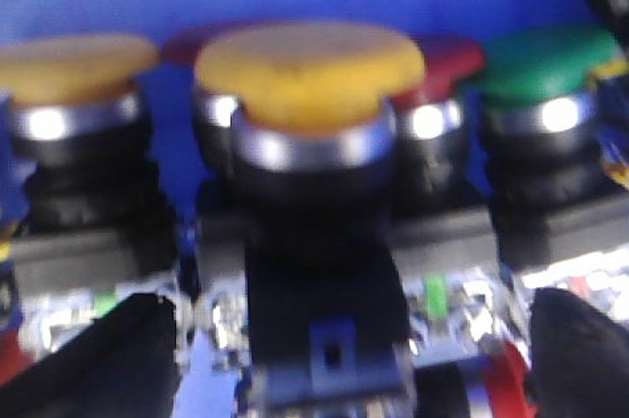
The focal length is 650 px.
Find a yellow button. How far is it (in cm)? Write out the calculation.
Position in the image: (309, 78)
Edge pixels: (196, 78), (421, 78)
Size in the image = 421 − 196 = 225 px
Real size ≈ 4.1 cm
Distance from the camera = focal length × real size ÷ size in the image = 650 × 4.1 ÷ 225 = 11.8 cm
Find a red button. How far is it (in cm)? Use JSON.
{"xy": [456, 58], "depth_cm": 13.6}
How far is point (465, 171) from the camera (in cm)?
14.7
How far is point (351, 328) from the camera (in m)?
0.12
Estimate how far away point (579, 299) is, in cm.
10.7
